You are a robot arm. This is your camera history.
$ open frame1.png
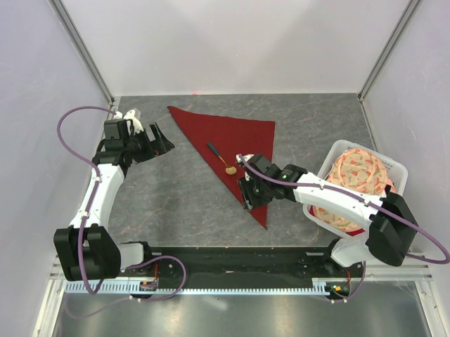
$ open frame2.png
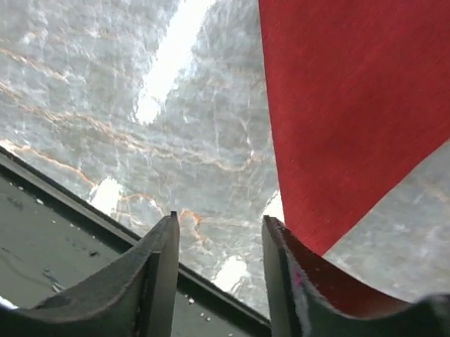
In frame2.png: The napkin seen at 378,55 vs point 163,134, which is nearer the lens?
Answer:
The napkin seen at 378,55.
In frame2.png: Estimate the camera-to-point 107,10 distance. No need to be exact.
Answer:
9 inches.
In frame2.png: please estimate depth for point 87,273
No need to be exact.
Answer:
12 inches.
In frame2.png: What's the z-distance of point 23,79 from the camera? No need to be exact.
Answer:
10 inches.
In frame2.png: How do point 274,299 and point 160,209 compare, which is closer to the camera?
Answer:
Point 274,299.
